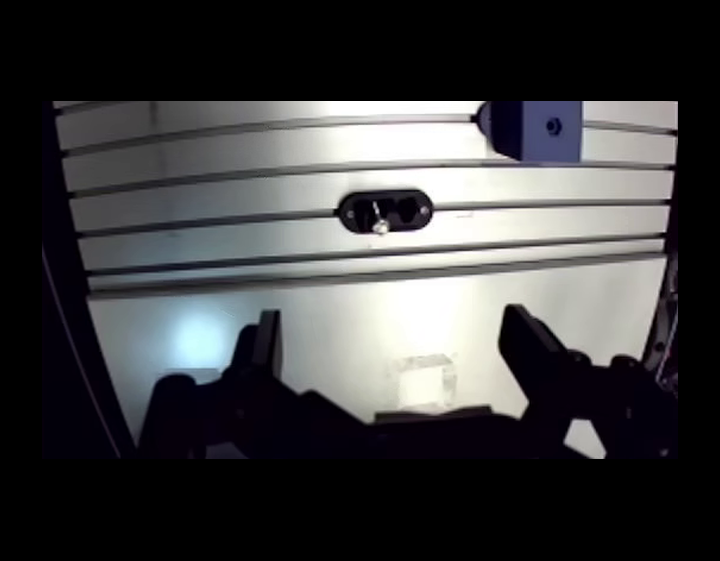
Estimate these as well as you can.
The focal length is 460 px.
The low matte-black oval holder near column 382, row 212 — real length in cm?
10.9
